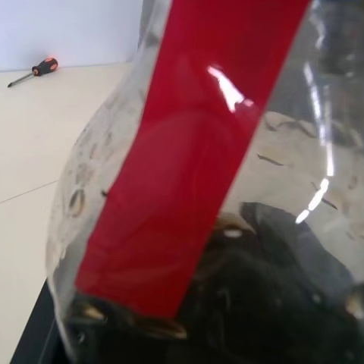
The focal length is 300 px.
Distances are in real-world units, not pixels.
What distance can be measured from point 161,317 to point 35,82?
2.163 feet

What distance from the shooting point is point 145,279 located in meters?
0.079

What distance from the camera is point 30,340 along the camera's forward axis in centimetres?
6.8

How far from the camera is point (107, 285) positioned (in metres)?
0.078

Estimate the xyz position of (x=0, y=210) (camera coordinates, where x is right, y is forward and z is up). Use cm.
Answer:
(-17.6, 27.8, -2.8)

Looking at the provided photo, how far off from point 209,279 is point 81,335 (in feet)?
0.116

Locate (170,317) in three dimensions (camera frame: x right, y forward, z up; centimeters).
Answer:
(-0.3, 6.8, -3.1)

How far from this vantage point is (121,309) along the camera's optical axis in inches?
2.74

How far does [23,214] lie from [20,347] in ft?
0.793

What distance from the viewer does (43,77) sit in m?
0.637

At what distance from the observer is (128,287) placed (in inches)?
3.01

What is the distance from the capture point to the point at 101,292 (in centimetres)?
7.5

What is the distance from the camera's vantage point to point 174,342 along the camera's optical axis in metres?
0.066

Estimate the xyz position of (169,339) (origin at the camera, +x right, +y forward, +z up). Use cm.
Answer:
(-0.3, 6.6, -3.5)

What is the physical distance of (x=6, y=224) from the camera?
263mm

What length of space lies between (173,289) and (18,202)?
0.273 meters
